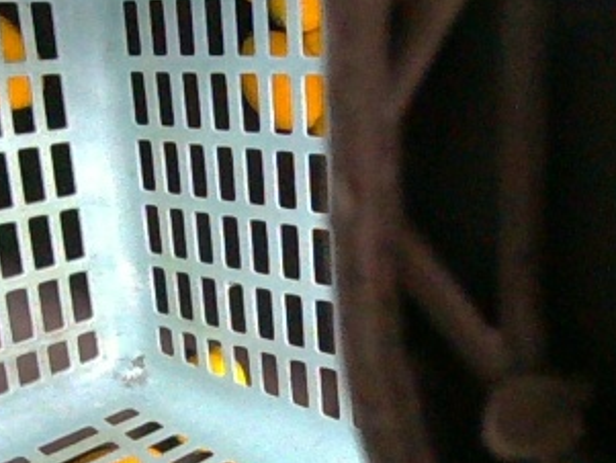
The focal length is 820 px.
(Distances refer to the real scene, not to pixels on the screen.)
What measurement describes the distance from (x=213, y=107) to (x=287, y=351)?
0.093 m

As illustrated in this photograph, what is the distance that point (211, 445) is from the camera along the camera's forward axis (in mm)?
321

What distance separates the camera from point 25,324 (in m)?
0.336

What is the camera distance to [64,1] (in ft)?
1.054

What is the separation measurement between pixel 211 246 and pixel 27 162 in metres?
0.076

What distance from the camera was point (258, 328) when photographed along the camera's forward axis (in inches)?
12.44

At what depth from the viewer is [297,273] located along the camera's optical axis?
29.5 cm

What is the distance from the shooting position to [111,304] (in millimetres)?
356

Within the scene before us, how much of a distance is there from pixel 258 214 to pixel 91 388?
0.116 m

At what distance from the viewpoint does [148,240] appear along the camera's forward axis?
350mm

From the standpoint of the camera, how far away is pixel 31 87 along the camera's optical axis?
0.302 m

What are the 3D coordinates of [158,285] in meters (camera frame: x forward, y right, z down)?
(0.352, -0.062, 0.023)

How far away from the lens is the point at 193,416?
33.5 centimetres

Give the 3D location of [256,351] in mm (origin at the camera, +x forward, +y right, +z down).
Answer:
(320, -19, 47)

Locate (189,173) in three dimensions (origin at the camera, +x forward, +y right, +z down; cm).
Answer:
(31.9, -4.4, -2.2)
